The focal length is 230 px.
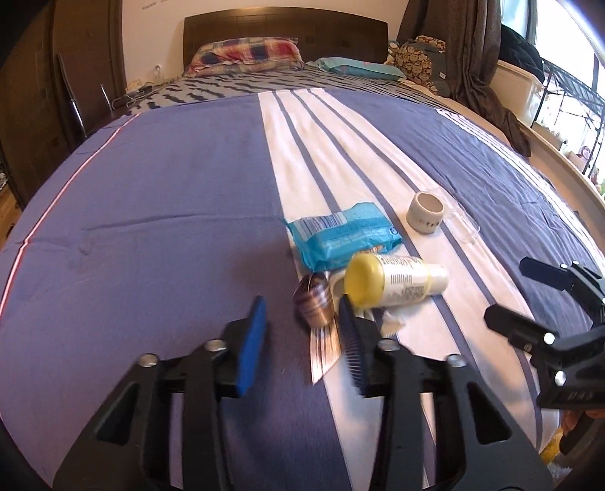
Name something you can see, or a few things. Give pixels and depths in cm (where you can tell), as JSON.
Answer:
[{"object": "yellow-capped bottle", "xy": [393, 283], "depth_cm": 11.7}, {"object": "blue wrapper", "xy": [342, 234], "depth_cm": 15.4}, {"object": "small white cup", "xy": [425, 217], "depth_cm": 18.2}, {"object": "brown striped crumpled wrapper", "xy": [316, 302], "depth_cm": 11.8}, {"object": "window shelf", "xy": [547, 137]}, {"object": "bed", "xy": [151, 227], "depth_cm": 18.5}]

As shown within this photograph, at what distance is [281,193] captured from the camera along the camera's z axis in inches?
8.91

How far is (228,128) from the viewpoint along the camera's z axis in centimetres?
35.3

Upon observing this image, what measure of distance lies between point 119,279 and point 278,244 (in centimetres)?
13.9

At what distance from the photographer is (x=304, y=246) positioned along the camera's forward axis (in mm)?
150

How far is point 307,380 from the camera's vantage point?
11.2cm

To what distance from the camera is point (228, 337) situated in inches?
3.36

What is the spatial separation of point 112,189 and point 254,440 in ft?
1.059

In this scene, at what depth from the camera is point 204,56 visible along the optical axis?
881 mm

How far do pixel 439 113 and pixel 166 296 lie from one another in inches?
36.08

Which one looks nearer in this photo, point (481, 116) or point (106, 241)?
point (106, 241)

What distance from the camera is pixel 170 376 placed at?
0.061 meters

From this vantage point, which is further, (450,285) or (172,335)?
(450,285)

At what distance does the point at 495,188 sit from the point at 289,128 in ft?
1.178

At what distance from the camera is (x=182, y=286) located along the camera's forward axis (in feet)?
0.484

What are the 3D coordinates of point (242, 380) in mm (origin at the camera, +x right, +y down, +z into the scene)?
(-20, 45, 66)

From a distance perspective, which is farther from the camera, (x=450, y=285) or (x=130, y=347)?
(x=450, y=285)

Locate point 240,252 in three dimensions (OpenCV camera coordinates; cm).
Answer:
(-4.8, 0.7, 17.2)
